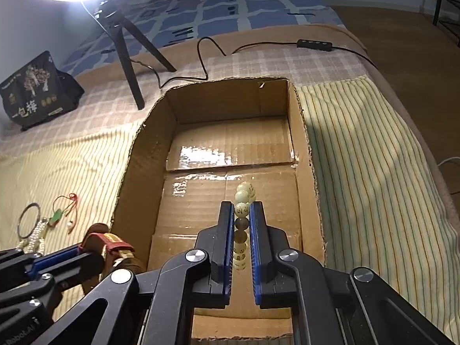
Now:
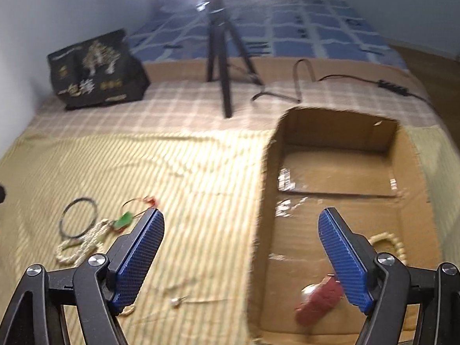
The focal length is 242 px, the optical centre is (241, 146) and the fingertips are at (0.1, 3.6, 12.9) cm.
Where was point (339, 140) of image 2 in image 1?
[229, 111]
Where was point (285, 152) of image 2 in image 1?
[176, 133]
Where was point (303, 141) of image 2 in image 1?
[194, 118]
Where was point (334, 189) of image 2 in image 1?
[223, 161]
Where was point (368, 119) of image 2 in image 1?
[252, 83]
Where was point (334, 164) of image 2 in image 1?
[225, 136]
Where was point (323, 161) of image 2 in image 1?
[214, 135]
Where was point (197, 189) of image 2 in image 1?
[105, 181]
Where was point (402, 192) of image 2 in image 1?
[296, 156]
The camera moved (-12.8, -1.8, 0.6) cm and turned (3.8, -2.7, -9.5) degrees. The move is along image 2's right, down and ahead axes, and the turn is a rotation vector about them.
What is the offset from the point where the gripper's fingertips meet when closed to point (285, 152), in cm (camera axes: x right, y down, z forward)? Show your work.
Same point in image 1: (176, 133)
Lens distortion: small
Corrected for the turn = (176, 133) rotated by (-3.8, 2.7, 9.5) degrees = (190, 140)
Parallax in x = 190 - 285 = -95 px
Pixels from centre = 190 - 241 = -51 px
Depth = (focal length * move right - pixels from centre * move ahead) / parallax = (242 * (-12.8) - (-51) * 0.6) / (-95) = (-3097.6 - (-30.6)) / (-95) = -3067 / (-95) = 32.3 cm
Right of the camera = (x - centre x) * depth / focal length = (285 - 241) * 32.3 / 242 = 5.9 cm
Down from the camera = (y - centre y) * depth / focal length = (152 - 146) * 32.3 / 242 = 0.8 cm
Offset = (right, down, depth) - fingertips = (5.9, 0.8, 32.3) - (0.1, 3.6, 12.9) = (5.8, -2.8, 19.4) cm
Is that point where the fingertips would close? no
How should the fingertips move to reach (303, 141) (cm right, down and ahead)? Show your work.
Same point in image 1: (194, 118)
Lens distortion: small
Corrected for the turn = (194, 118) rotated by (-3.8, 2.7, 9.5) degrees = (210, 128)
Parallax in x = 210 - 303 = -93 px
Pixels from centre = 210 - 241 = -31 px
Depth = (focal length * move right - pixels from centre * move ahead) / parallax = (242 * (-12.8) - (-31) * 0.6) / (-93) = (-3097.6 - (-18.6)) / (-93) = -3079 / (-93) = 33.1 cm
Right of the camera ~ 8.7 cm
Down from the camera ~ -0.7 cm
Offset = (right, down, depth) - fingertips = (8.7, -0.7, 33.1) - (0.1, 3.6, 12.9) = (8.6, -4.3, 20.2) cm
Is that point where the fingertips would close? no
